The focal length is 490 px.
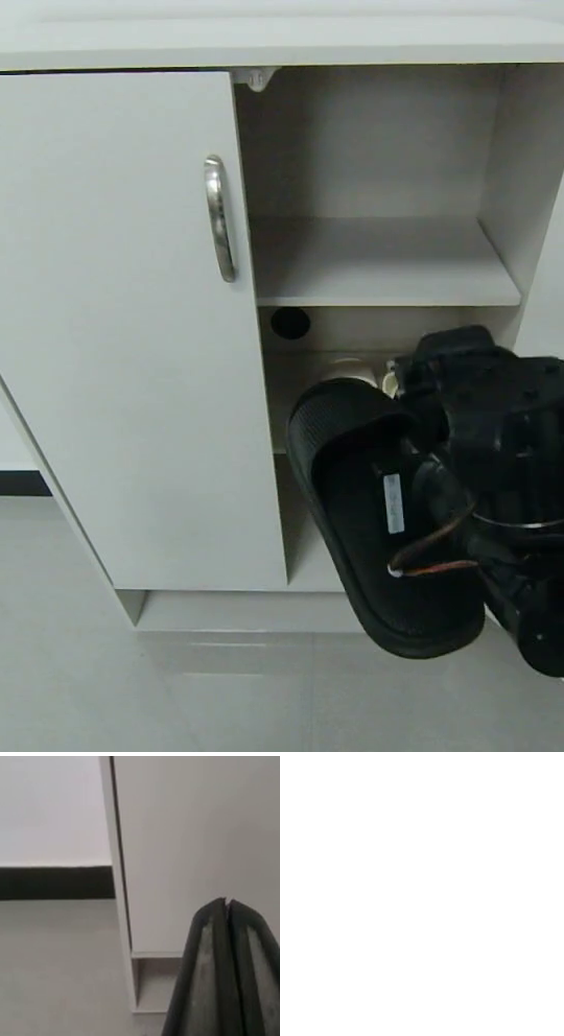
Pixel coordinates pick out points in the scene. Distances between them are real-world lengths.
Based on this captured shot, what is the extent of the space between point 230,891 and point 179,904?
0.058 m

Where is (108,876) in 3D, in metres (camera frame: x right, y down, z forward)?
(-0.052, -0.032, 0.858)

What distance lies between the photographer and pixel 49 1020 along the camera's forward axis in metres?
0.716

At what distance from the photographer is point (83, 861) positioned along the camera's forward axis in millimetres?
852

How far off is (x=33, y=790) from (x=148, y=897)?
12.97 inches

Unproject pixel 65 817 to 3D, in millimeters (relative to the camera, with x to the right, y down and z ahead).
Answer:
(-114, -122, 798)

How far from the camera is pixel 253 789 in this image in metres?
0.452

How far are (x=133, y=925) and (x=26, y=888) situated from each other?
0.372 m

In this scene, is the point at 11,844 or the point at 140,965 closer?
the point at 140,965

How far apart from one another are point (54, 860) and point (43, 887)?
5.7cm

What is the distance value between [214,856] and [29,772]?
1.215 ft

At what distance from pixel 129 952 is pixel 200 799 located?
8.66 inches

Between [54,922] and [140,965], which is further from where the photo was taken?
[54,922]

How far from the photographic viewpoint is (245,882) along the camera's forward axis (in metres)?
0.527

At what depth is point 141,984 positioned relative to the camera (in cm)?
71.0

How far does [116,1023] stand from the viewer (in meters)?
0.706

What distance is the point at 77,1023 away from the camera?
71.1 cm

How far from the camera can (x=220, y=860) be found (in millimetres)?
506

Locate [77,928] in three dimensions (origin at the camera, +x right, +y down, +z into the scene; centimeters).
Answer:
(-10.4, 5.6, 84.5)

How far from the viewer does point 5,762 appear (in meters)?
0.742
